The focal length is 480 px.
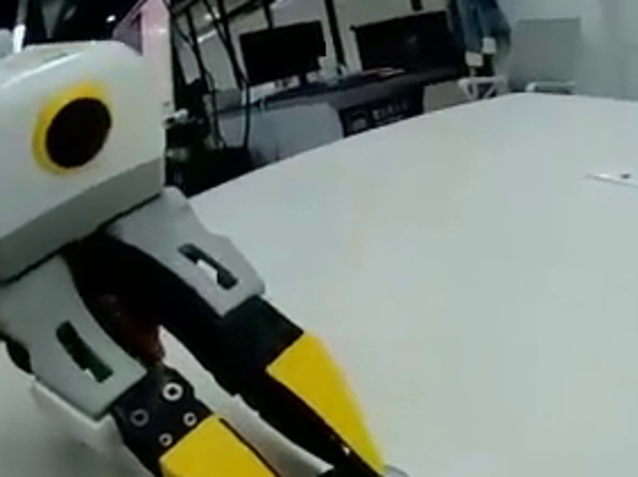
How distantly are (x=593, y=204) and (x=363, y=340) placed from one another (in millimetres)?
235

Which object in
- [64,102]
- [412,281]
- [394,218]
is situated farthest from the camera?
[394,218]

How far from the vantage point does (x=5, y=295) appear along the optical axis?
131mm

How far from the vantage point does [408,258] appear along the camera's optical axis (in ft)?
1.011

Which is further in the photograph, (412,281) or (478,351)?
(412,281)

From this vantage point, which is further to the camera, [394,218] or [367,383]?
[394,218]

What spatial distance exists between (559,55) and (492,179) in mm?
1977

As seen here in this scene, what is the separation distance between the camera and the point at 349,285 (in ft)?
0.956

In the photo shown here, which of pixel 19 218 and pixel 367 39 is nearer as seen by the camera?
pixel 19 218

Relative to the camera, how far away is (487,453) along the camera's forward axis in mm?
147

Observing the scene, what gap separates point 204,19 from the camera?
513.6 cm

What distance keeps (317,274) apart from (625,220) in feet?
0.743

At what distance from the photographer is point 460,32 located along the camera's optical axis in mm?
2310

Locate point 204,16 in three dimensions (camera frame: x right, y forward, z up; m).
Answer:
(-1.349, 5.134, 2.673)

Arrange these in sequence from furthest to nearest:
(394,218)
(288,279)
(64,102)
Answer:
(394,218) > (288,279) > (64,102)

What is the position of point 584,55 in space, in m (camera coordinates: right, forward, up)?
(1.202, 1.931, 0.956)

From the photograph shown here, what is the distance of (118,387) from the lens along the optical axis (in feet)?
0.401

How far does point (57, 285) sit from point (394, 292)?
18.4 cm

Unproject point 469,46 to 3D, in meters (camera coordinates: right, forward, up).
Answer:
(0.730, 2.268, 1.033)

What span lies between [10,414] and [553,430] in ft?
1.037

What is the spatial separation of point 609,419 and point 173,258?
16.7 centimetres

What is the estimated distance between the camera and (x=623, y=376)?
6.40 inches

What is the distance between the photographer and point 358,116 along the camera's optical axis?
2207mm
